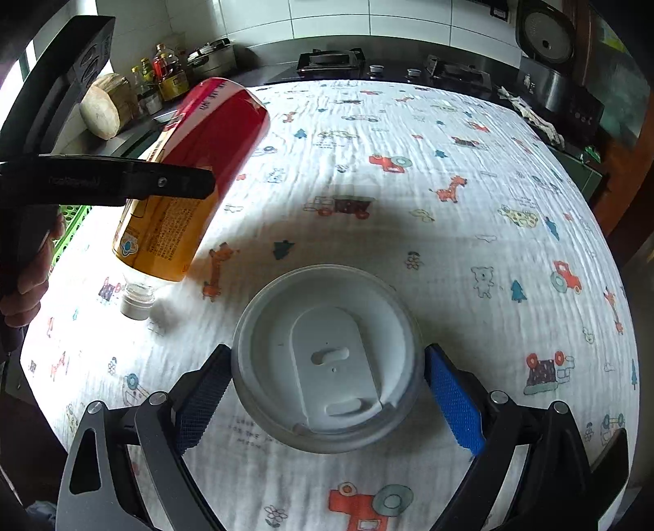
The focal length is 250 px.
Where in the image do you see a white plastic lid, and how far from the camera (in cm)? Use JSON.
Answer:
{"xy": [327, 360], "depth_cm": 9.8}

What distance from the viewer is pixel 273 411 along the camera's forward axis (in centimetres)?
8.7

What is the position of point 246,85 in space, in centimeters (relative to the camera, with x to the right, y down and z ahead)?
(-24.8, -59.7, 58.3)

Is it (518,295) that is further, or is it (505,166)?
(505,166)

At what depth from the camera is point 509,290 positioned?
0.15 m

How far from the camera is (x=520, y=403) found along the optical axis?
0.347ft

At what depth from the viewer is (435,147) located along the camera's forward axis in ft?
0.82

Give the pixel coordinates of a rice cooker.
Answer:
[548,41]

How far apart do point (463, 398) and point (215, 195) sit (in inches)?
6.55

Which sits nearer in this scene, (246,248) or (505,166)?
(246,248)

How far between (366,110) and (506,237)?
0.926ft

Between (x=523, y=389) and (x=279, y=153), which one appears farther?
(x=279, y=153)

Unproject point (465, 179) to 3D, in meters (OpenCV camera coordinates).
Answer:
(0.143, -0.101, 0.215)

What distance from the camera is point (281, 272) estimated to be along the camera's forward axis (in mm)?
173

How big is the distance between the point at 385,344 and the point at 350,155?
215 millimetres

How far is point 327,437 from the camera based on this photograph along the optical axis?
84mm

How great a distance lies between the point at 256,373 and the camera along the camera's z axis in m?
0.10

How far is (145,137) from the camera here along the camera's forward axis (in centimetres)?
60.6

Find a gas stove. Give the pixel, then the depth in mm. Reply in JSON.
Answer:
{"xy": [331, 61], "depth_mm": 583}

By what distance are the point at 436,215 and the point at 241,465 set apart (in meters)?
0.23
